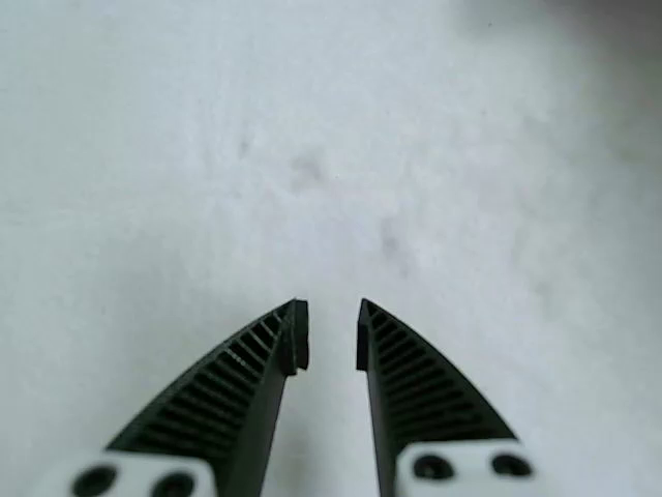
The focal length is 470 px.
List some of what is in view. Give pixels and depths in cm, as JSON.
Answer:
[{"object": "bare white table", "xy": [207, 124], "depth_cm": 22.5}]

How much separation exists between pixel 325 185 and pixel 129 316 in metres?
0.099

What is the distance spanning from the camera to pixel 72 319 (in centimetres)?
20.4

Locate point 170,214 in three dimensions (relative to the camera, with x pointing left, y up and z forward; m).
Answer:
(0.073, 0.015, 0.211)

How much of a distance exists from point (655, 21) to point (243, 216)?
0.187m

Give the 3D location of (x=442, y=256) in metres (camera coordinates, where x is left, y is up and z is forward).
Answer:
(-0.041, -0.003, 0.174)

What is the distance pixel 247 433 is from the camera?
8.9cm

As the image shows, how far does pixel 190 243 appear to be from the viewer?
203 mm

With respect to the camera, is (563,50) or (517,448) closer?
(517,448)

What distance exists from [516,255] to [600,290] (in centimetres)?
2.8

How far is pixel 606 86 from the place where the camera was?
0.600 feet

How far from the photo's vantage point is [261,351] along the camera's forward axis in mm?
116

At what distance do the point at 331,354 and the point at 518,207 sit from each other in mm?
88

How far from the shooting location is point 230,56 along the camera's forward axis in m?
0.237

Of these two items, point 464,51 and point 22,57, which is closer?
point 464,51

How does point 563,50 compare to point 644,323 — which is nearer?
point 644,323

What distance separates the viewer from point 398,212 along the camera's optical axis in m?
0.185

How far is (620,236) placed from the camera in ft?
0.530
